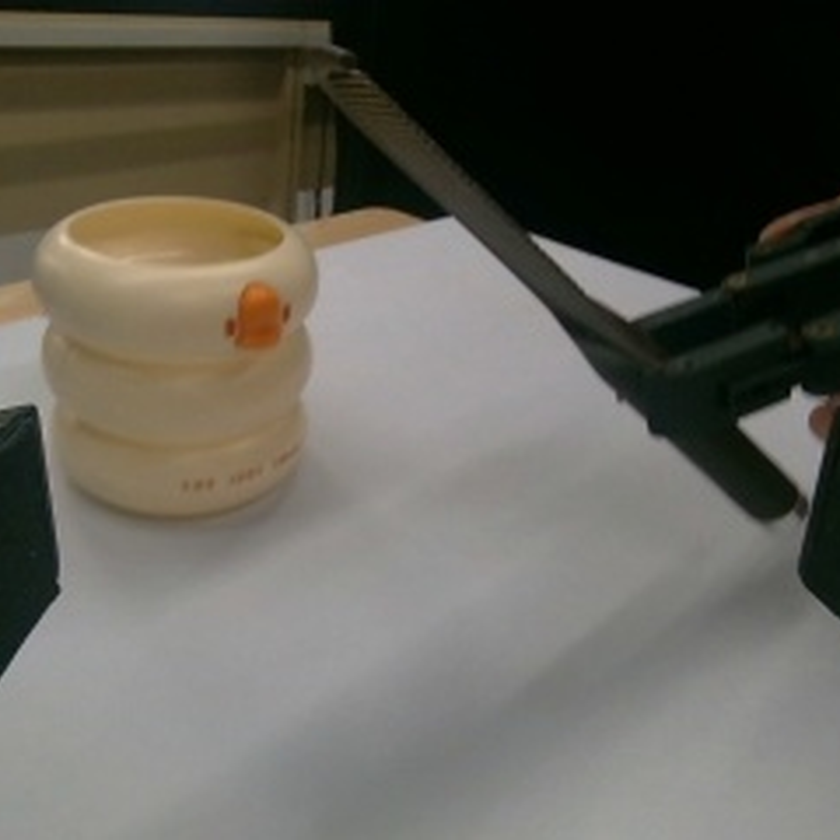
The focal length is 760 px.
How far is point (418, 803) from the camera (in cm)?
20.4
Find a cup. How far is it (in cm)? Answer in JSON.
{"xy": [176, 351], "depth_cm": 25.0}
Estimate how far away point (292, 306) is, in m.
0.263
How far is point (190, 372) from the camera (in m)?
0.259
